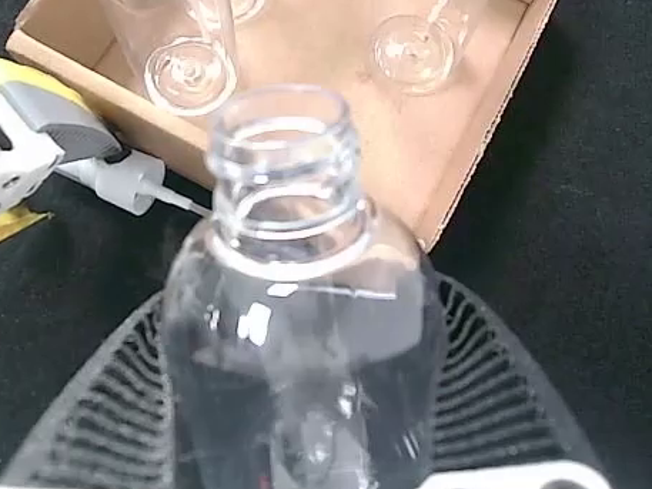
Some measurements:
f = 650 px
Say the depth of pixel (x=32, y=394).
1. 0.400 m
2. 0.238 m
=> 2. 0.238 m
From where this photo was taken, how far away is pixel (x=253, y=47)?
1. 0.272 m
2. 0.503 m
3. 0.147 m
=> 1. 0.272 m
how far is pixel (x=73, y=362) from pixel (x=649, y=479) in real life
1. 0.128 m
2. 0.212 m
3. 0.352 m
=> 2. 0.212 m
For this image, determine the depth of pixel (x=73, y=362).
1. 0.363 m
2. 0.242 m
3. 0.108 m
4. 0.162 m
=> 2. 0.242 m
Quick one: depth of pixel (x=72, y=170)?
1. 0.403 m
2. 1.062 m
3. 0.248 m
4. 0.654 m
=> 3. 0.248 m
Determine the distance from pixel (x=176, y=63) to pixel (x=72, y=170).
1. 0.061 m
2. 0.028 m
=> 1. 0.061 m
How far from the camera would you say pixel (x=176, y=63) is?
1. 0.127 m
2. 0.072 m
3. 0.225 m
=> 3. 0.225 m
